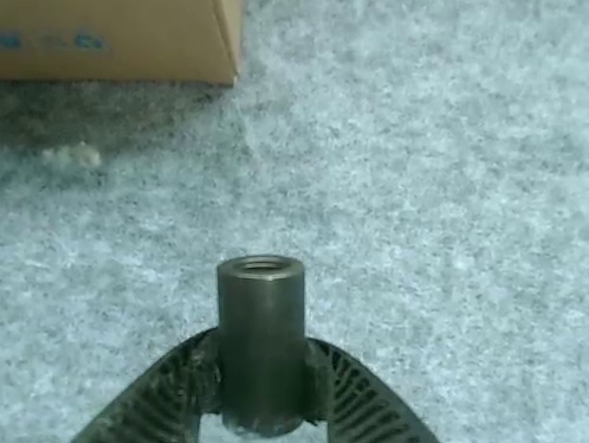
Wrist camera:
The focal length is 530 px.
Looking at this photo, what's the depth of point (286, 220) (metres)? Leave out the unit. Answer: 0.164
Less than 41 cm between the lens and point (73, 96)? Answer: Yes.
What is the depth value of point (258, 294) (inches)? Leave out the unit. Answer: 4.2
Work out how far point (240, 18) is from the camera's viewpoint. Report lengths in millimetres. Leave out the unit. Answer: 173
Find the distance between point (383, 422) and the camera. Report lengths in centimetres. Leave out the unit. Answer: 9.3
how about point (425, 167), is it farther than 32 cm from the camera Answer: No.
